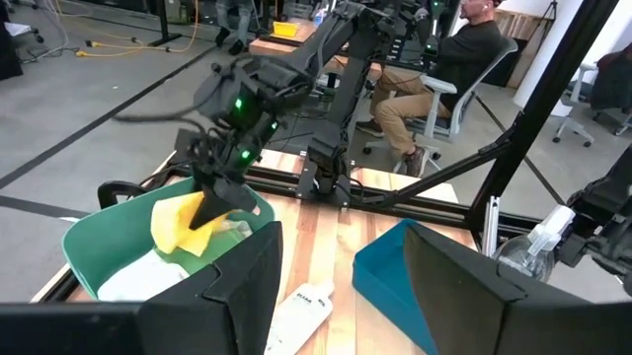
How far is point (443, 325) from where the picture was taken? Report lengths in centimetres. Looking through the camera, point (443, 325) is about 8.0 centimetres away.
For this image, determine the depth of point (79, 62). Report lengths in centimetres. From the lens, point (79, 62) is about 335.9 centimetres away.
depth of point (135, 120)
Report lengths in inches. The distance from the camera to point (135, 120) is 101.5 inches.
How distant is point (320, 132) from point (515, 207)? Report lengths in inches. Point (515, 207) and point (320, 132) are 88.5 inches apart.
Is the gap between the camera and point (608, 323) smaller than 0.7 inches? No.
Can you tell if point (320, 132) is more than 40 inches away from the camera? No.
